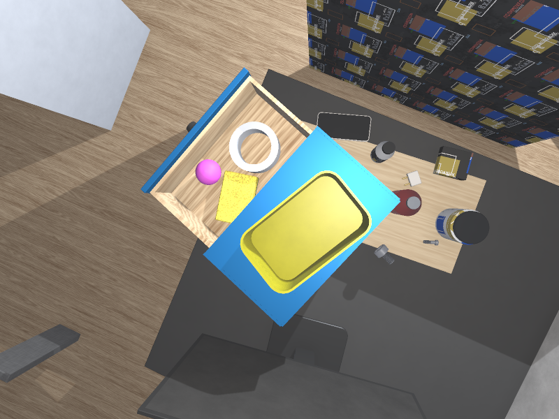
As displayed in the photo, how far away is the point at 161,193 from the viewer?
773 millimetres

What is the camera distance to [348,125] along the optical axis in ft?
3.342

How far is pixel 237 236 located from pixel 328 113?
0.509 metres

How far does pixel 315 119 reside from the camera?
103.6 cm

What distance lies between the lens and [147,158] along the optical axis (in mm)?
1872

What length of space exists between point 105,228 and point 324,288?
4.502ft

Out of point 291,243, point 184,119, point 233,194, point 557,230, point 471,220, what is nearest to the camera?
point 291,243

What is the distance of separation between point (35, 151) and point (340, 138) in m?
1.753

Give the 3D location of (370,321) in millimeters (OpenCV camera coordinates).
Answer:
(264, 325, 1037)

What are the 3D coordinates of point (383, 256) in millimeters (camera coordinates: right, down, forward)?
(291, 132, 1003)

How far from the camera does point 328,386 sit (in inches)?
33.37

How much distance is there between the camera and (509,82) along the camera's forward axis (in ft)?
3.760

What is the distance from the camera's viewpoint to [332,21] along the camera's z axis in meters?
1.244

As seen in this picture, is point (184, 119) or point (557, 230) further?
point (184, 119)

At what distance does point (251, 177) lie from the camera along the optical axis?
0.779m

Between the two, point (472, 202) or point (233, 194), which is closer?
point (233, 194)

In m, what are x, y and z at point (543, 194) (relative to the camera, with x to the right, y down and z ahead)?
(0.725, -0.041, 0.980)

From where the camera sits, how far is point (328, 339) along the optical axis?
3.415 ft

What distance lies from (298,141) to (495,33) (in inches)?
24.80

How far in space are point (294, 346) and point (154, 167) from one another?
1245 millimetres

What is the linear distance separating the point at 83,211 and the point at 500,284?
1.915 metres

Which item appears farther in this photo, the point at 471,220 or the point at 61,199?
the point at 61,199

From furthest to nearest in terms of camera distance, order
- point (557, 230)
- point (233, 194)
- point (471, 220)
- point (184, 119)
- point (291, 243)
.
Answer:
point (184, 119)
point (557, 230)
point (471, 220)
point (233, 194)
point (291, 243)
